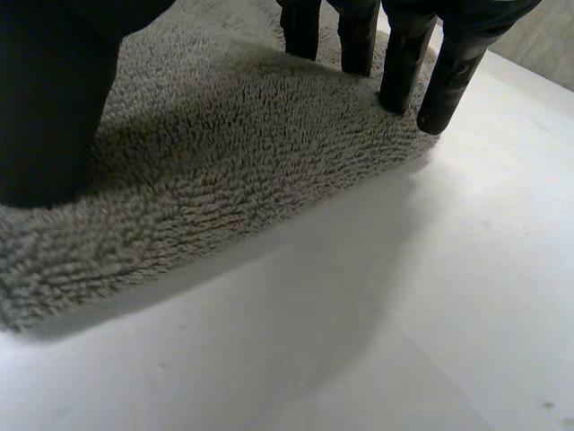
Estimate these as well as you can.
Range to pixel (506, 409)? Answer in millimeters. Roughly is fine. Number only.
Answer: 105
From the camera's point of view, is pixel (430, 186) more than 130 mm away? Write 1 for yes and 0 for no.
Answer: 1
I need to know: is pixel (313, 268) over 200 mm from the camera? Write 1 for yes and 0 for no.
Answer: 0
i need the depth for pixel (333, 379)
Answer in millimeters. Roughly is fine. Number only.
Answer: 101
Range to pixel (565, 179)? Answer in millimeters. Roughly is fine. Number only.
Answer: 238
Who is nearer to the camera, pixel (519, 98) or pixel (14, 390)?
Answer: pixel (14, 390)
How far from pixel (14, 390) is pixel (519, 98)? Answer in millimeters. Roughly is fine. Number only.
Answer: 447
